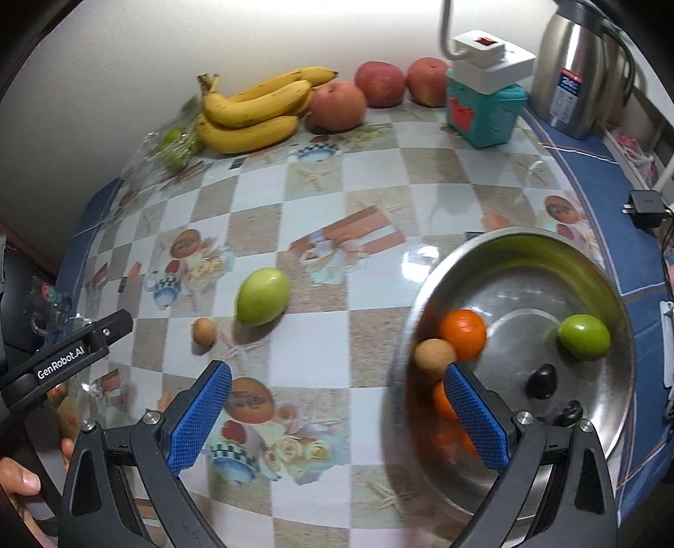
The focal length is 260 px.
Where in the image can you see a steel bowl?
[598,274]

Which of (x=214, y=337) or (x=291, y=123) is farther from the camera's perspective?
(x=291, y=123)

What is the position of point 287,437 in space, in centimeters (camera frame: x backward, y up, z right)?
(-18.1, -11.9, -3.9)

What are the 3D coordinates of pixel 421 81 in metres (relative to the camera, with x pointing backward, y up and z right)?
(-0.254, 0.286, 0.117)

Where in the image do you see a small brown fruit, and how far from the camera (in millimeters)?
[204, 332], 208 millimeters

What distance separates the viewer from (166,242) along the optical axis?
28.9cm

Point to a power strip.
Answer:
(492, 69)

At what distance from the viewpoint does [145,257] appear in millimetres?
292

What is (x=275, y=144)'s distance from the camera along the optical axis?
0.312 meters

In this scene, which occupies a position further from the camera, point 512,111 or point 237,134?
point 237,134

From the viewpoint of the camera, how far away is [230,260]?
25.3cm

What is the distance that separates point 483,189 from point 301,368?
9.76 inches

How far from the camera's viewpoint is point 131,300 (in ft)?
0.891

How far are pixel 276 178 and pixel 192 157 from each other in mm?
215

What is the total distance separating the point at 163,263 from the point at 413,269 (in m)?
0.293

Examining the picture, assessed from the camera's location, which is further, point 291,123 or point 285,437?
point 291,123

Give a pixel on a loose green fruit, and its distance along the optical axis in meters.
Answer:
(262, 302), 0.191 meters

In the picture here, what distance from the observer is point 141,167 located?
32.0cm

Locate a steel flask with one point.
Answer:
(581, 72)

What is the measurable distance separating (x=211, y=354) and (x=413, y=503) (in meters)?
0.219

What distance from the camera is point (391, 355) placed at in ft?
0.621

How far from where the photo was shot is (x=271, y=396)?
0.196 m
